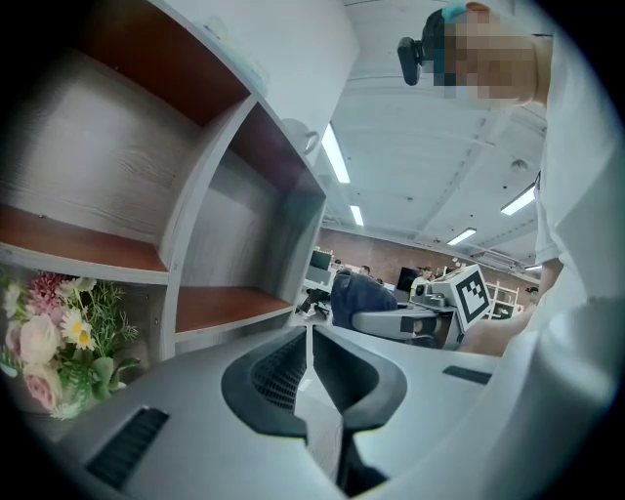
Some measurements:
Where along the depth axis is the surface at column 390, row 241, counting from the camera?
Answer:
Close to 4214 mm.
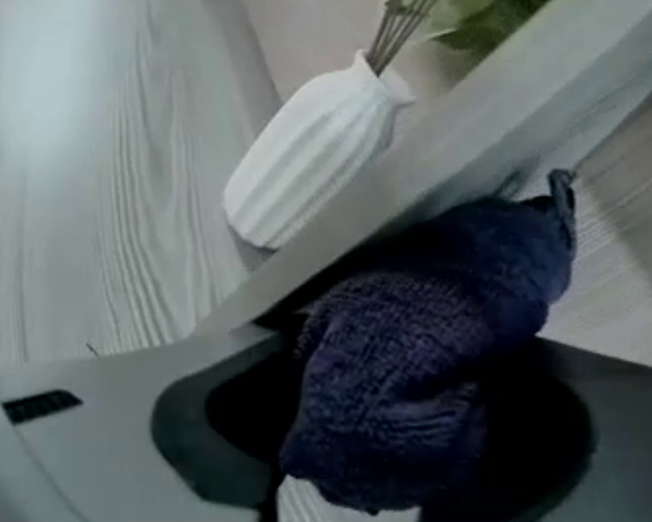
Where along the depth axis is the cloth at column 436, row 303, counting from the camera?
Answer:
Close to 72 mm.
